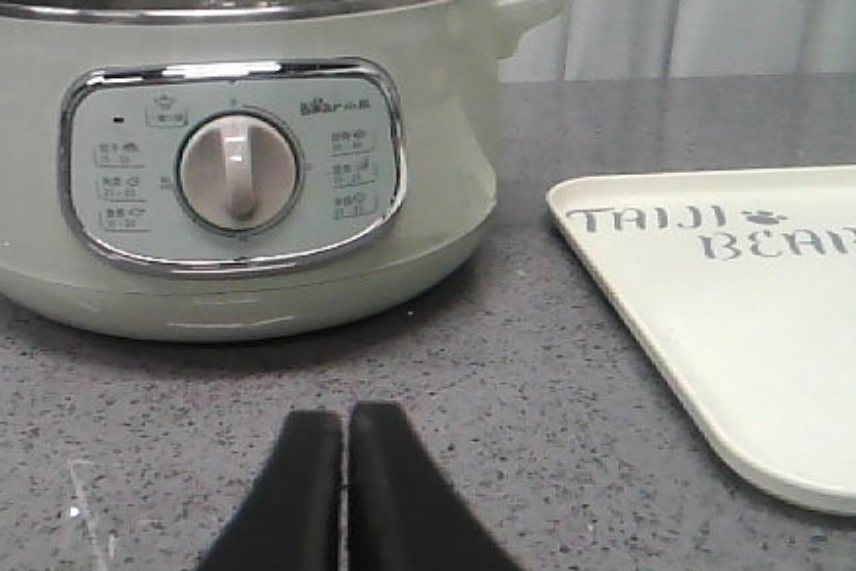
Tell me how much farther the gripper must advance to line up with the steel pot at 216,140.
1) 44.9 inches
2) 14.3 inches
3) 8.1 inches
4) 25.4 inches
3) 8.1 inches
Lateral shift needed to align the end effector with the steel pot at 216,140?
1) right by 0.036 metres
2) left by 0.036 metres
2) left by 0.036 metres
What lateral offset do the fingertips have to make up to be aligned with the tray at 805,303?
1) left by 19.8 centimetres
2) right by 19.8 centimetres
2) right by 19.8 centimetres
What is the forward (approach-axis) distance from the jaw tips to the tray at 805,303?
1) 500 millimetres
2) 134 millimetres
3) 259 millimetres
3) 259 millimetres
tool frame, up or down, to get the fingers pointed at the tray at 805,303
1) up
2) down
2) down
